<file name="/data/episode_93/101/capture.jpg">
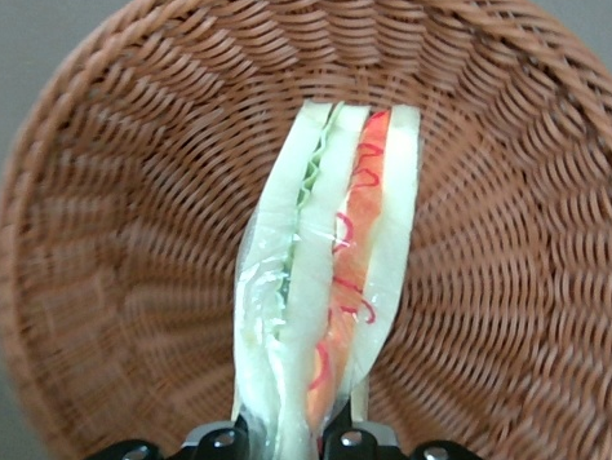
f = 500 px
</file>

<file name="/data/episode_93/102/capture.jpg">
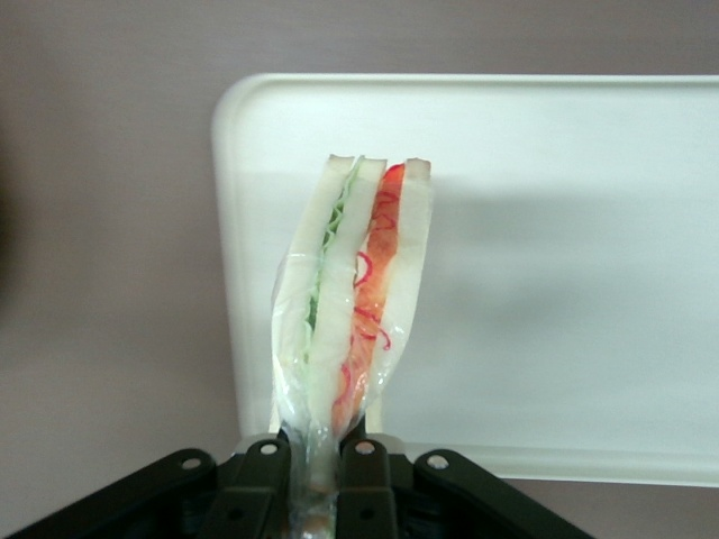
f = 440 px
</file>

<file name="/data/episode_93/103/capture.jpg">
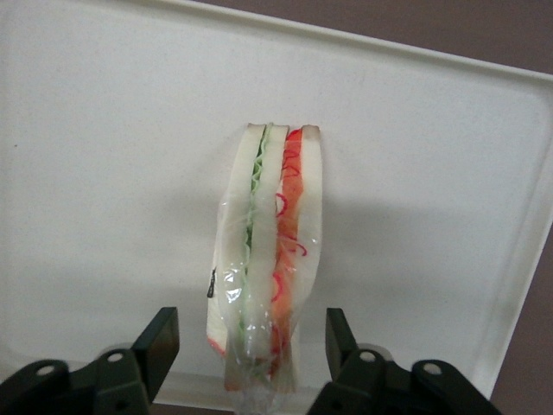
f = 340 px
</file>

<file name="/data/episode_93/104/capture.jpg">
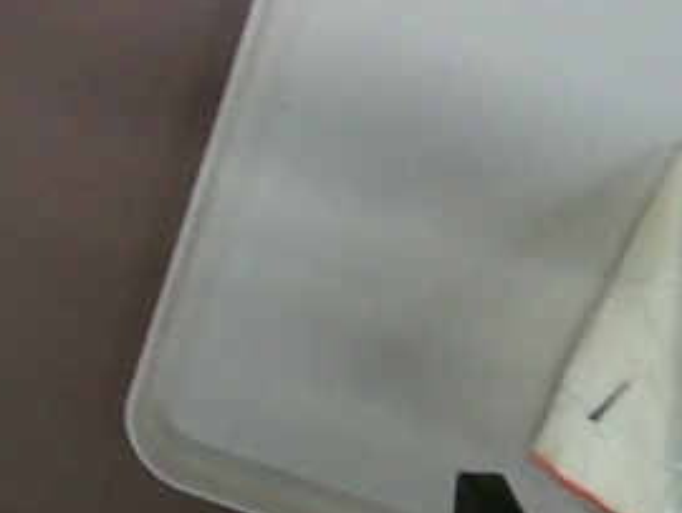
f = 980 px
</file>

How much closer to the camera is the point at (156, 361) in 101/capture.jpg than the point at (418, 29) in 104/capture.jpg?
8.4 cm
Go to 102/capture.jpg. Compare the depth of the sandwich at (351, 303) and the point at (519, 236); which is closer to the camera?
the sandwich at (351, 303)
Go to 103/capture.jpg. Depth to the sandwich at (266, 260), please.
15.1 cm
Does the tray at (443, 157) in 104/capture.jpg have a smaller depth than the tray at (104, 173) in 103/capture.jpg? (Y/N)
N
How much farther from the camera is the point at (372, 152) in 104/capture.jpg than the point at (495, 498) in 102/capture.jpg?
27.5 cm
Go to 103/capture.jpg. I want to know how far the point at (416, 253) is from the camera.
23.6 cm
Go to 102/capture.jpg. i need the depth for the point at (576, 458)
31.5 cm
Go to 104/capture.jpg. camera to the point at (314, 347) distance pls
40.1 cm
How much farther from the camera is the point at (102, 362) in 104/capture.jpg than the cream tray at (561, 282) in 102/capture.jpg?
13.6 cm
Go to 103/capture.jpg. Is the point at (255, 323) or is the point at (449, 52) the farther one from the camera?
the point at (449, 52)
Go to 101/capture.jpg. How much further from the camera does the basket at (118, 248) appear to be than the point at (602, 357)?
4.7 cm
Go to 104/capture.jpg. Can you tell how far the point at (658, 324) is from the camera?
32.8 cm
